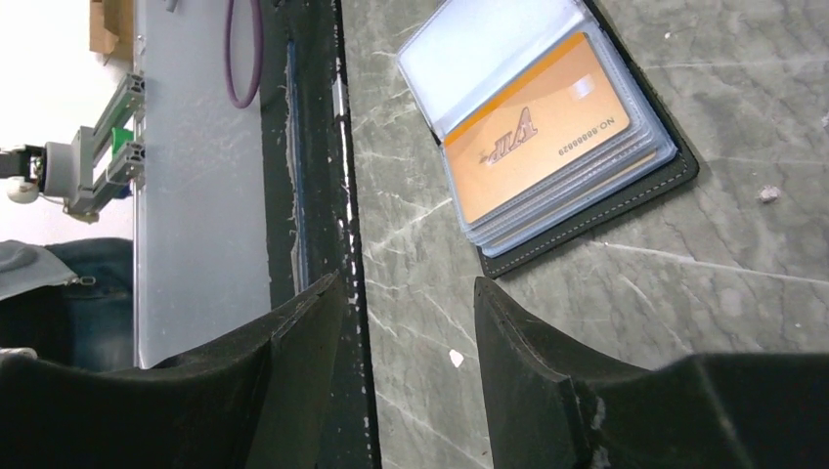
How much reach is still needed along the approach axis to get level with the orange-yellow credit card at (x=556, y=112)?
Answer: 7.7 centimetres
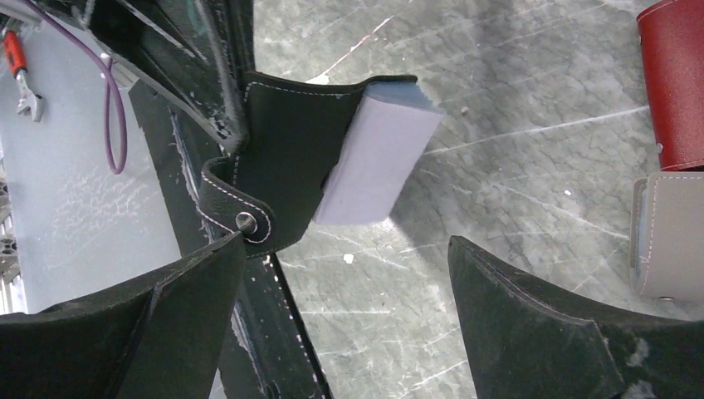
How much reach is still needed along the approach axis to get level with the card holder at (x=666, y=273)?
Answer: 1.7 centimetres
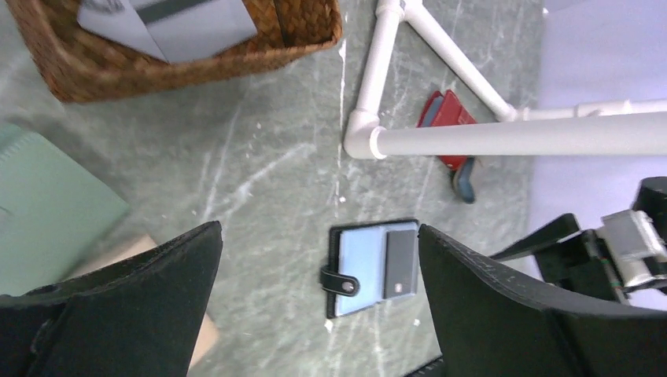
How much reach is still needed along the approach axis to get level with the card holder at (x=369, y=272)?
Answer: 9.8 centimetres
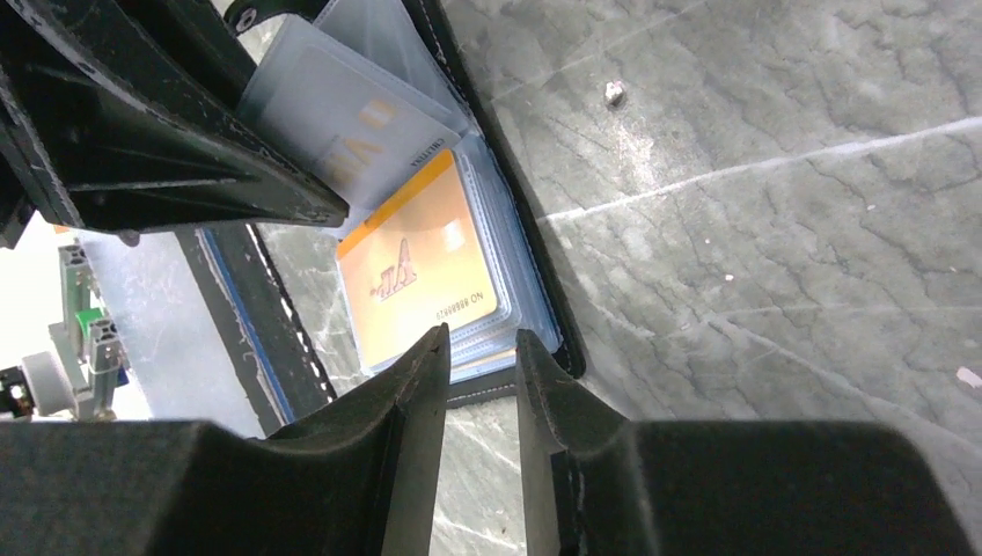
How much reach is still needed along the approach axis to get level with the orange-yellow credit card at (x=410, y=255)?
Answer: 3.7 centimetres
